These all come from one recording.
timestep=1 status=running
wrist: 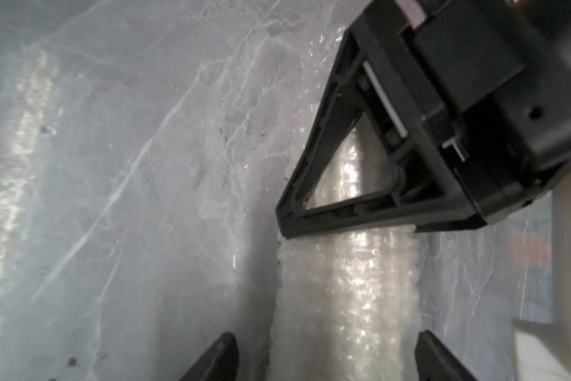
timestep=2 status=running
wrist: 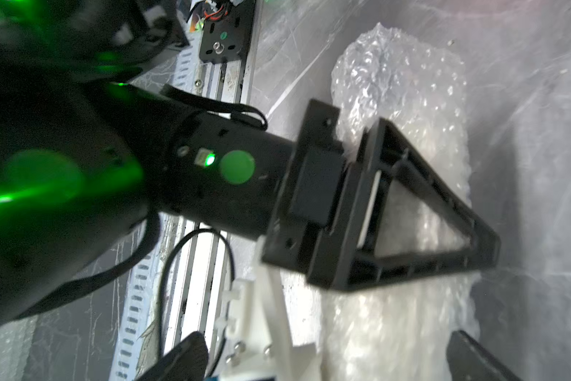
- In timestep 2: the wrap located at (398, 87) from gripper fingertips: 5.0 in
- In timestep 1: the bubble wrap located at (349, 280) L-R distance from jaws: right by 0.5 in
